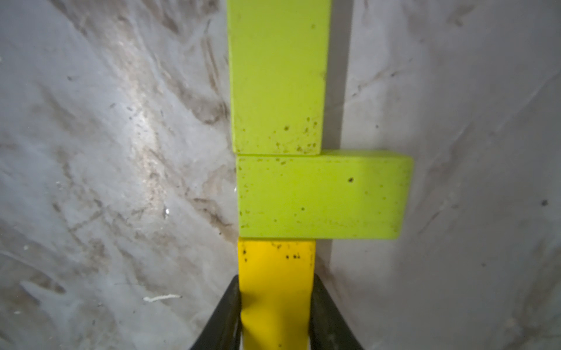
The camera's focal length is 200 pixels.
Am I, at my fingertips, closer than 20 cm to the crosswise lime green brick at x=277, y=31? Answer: Yep
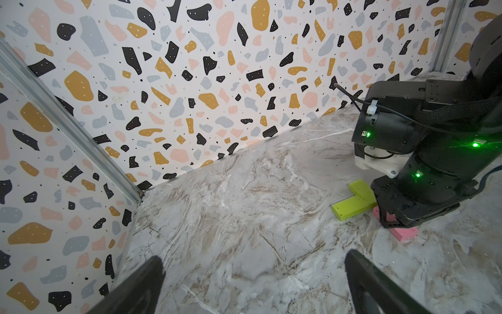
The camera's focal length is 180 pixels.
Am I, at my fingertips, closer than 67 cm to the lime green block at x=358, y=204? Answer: Yep
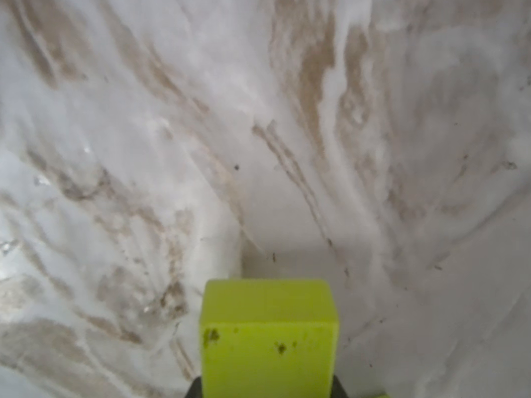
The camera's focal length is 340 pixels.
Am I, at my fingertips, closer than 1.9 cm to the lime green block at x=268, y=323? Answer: Nope
